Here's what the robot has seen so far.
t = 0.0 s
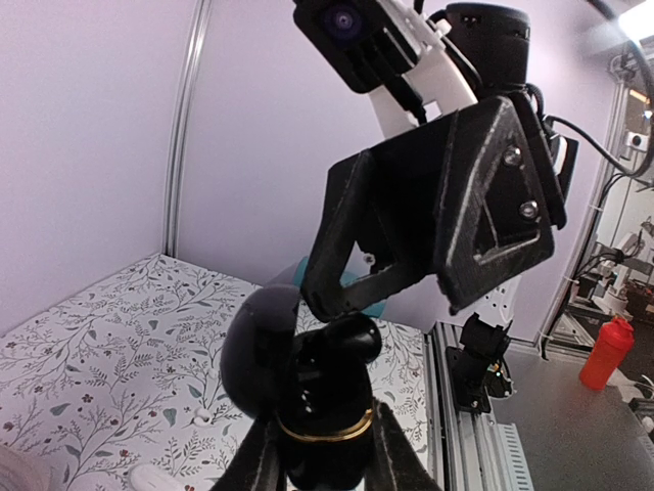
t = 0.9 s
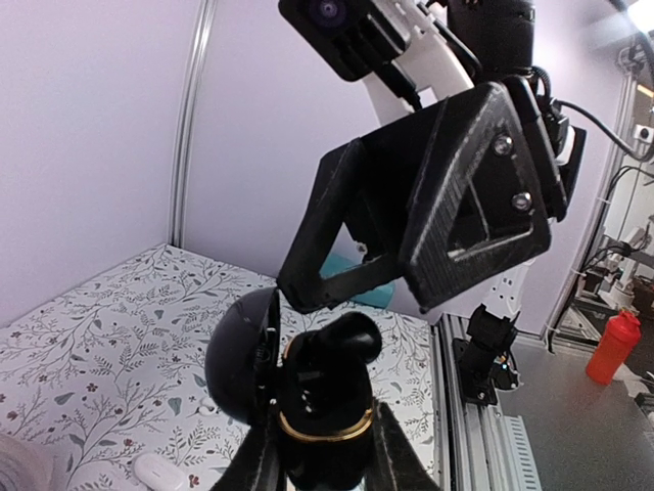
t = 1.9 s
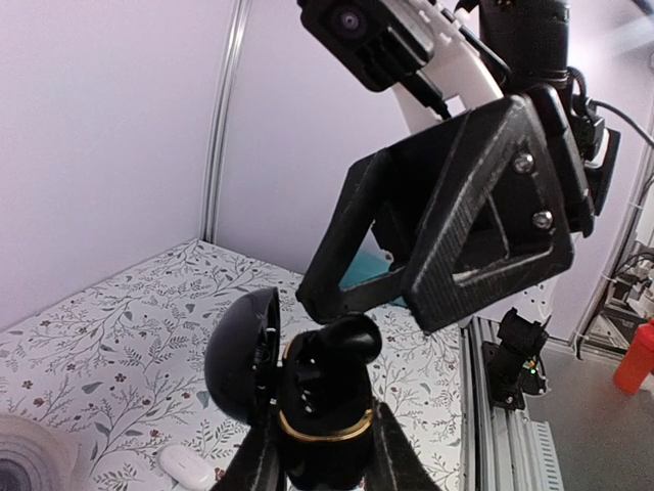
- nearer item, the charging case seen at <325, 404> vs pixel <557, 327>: charging case seen at <325, 404>
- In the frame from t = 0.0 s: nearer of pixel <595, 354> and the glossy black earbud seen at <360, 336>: glossy black earbud seen at <360, 336>
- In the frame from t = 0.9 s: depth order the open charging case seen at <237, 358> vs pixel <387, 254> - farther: pixel <387, 254>
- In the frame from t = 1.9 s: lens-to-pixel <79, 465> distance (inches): 10.3
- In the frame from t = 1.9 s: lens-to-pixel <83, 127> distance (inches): 18.7
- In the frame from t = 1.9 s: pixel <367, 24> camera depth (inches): 4.5
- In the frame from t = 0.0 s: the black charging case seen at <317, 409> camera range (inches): 2.9
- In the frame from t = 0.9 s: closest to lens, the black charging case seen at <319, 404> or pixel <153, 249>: black charging case seen at <319, 404>
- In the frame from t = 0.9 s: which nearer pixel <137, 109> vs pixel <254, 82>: pixel <137, 109>
